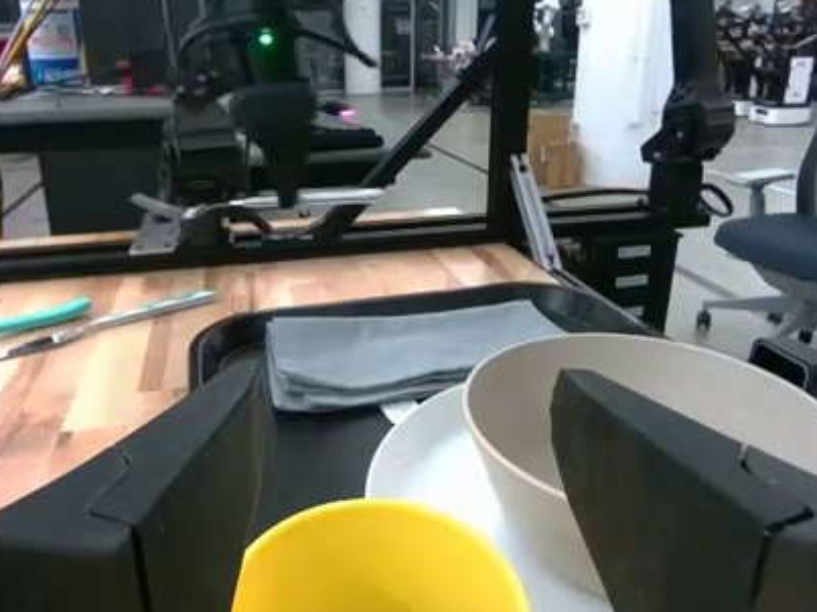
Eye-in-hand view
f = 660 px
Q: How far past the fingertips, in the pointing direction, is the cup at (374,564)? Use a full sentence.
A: Along the gripper's pointing direction, the cup at (374,564) lies ahead of the fingertips by 9.4cm.
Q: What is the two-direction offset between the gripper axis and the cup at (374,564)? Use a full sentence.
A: The in-plane displacement from the gripper axis to the cup at (374,564) amounts to 0.1cm left and 12.6cm down.
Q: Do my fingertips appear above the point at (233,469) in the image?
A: Yes.
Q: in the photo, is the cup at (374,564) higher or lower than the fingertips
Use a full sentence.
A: In the photo, the cup at (374,564) appears lower than the fingertips.
